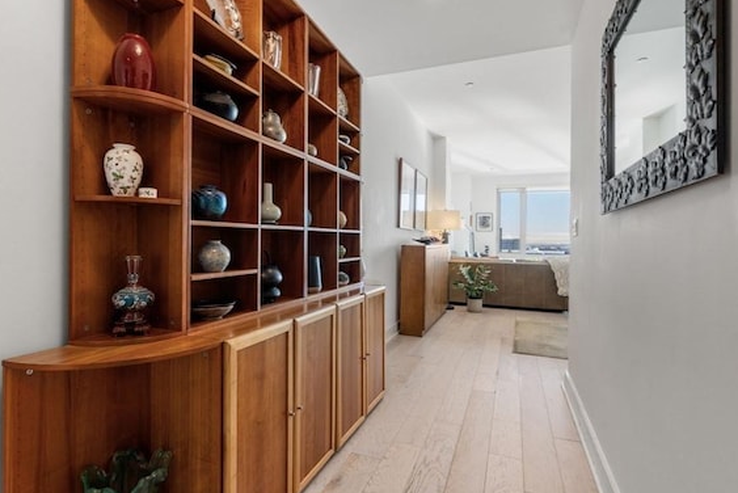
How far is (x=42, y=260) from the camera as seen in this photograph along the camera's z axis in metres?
1.14

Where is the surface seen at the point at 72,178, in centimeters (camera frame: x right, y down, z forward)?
(-93, -21, 120)

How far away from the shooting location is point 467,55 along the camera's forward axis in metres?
2.76

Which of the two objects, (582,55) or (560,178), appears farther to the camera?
(560,178)

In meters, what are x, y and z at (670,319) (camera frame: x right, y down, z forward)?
(0.81, 0.19, 1.04)

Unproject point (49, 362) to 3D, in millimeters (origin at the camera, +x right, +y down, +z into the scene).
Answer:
(-843, 305, 1016)

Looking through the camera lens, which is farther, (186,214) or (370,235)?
(370,235)

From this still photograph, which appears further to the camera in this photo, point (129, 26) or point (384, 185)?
point (384, 185)

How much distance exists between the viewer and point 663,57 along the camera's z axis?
1065 mm

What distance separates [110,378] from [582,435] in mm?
2260

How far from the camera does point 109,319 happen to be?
1.30 m

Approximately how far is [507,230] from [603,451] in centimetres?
844

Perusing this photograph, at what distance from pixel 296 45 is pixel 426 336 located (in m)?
3.25

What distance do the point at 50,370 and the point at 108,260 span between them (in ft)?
1.32

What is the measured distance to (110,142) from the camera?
130cm

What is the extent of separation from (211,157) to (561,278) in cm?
522

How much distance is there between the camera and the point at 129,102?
3.98ft

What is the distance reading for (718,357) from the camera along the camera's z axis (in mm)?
801

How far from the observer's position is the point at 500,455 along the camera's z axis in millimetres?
1989

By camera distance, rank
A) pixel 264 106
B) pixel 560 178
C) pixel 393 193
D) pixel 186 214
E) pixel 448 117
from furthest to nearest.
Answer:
pixel 560 178, pixel 448 117, pixel 393 193, pixel 264 106, pixel 186 214

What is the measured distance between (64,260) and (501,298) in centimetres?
567

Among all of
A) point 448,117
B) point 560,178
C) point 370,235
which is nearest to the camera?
point 370,235

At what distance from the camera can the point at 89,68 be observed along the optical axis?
1.23 m
